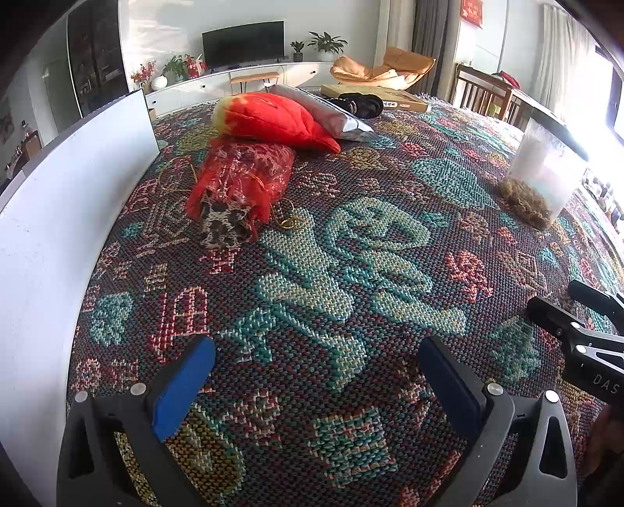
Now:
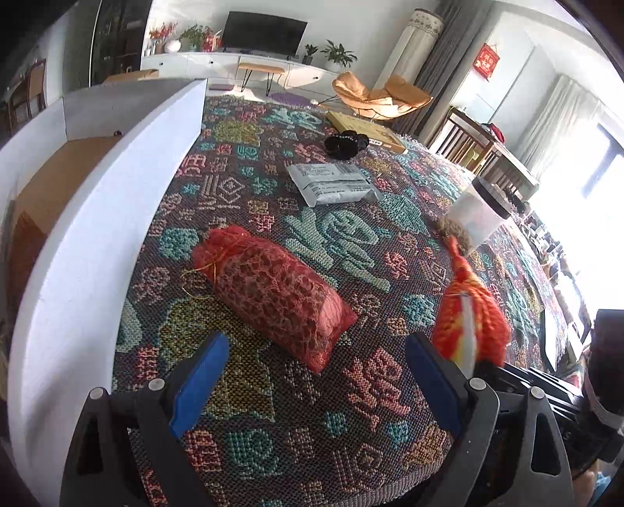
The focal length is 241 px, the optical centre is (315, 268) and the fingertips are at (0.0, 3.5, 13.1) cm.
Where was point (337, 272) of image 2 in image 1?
[364, 322]
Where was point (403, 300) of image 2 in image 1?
[490, 340]
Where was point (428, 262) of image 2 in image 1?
[511, 252]
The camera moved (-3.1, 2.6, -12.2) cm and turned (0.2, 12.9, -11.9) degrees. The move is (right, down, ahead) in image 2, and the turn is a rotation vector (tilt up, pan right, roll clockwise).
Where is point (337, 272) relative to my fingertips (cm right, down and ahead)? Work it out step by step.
In image 1: (364, 322)
Lens distortion: small
Without the rotation = (364, 322) rotated by (-0.2, -12.9, 11.9) degrees = (297, 325)
Disparity in y = 325 - 272 = 53 px
Pixels from centre = 325 - 268 = 57 px
Depth = (focal length * move down - pixels from centre * move ahead) / disparity = (241 * 2.6 - 57 * (-12.2)) / 53 = (626.6 - (-695.4)) / 53 = 1322 / 53 = 24.9 cm
Right of the camera = (x - centre x) * depth / focal length = (337 - 315) * 24.9 / 241 = 2.3 cm
Down from the camera = (y - centre y) * depth / focal length = (272 - 268) * 24.9 / 241 = 0.4 cm
From the fingertips = (right, down, depth) - fingertips = (2.3, 0.4, 24.9) - (0.0, 3.5, 13.1) = (2.3, -3.1, 11.8) cm
Between the fingers? no
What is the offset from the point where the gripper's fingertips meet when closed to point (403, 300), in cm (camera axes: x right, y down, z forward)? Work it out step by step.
In image 1: (490, 340)
Lens distortion: too large to triangulate
Estimated depth: about 25.2 cm
Right of the camera: about 9.7 cm
Down from the camera: about 3.5 cm
From the fingertips = (right, down, depth) - fingertips = (9.7, 3.5, 25.2) - (0.0, 3.5, 13.1) = (9.7, 0.0, 12.1) cm
Between the fingers? no
